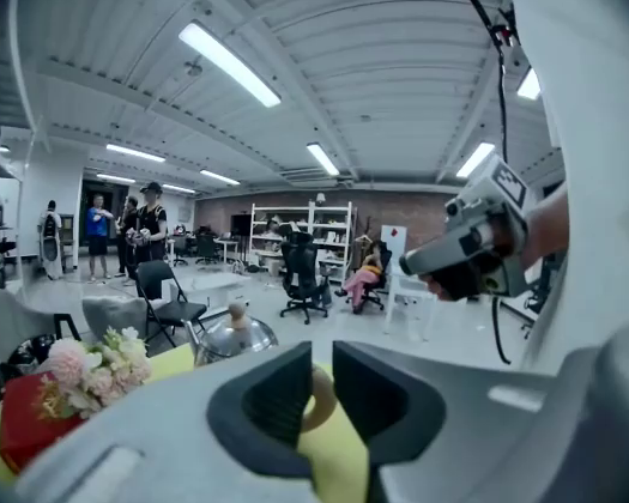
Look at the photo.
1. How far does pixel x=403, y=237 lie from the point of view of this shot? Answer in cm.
About 355.5cm.
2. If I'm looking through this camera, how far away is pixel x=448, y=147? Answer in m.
About 2.373m.
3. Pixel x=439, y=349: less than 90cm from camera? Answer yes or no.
No.
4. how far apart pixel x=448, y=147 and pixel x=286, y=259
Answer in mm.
About 3206mm.
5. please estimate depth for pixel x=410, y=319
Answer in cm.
About 243.9cm.
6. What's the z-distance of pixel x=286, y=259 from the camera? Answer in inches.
About 92.0in.
